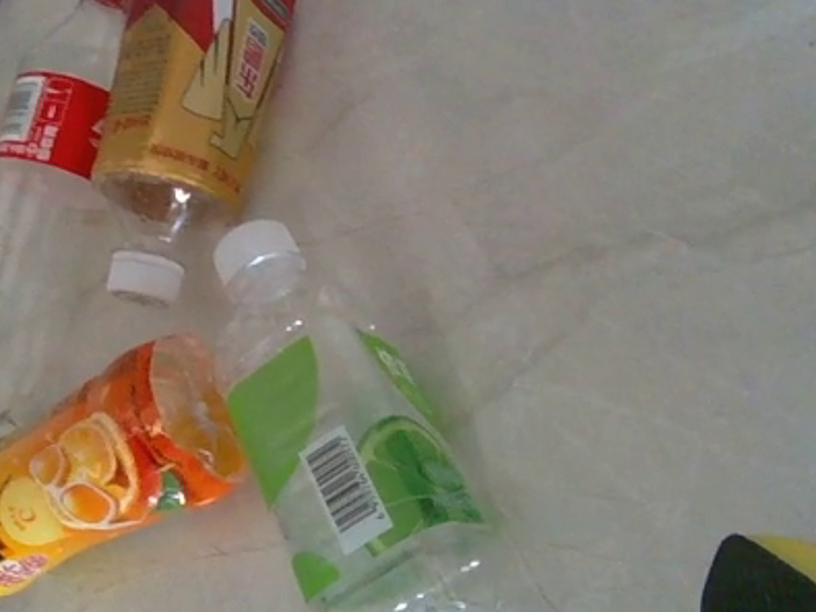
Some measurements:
(1) Compared with panning left, does panning the camera right carry more or less chance of the white cap at pixel 261,238 blocking the middle of the view?
Solution: less
(2) Scanning the photo from top to bottom, do you reach the orange-drink bottle at pixel 141,445 before the white cap at pixel 261,238?
Solution: no
(3) To centre the white cap at pixel 261,238 in the photo, should the camera be panned left or right?
Solution: left
(4) Which is safer from a crop that removes the bottom part of the photo, the white cap at pixel 261,238 or the orange-drink bottle at pixel 141,445?
Solution: the white cap
